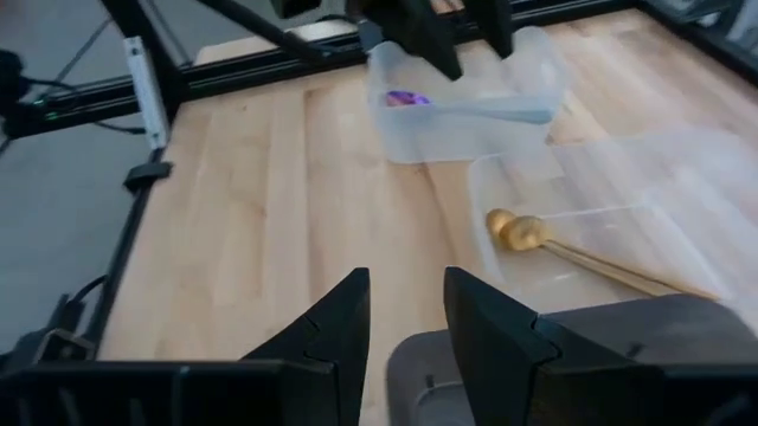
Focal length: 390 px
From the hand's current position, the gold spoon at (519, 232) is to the right.
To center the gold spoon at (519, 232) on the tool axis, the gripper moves 0.117m to the right and 0.079m down.
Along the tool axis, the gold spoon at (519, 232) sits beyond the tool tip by 0.220m.
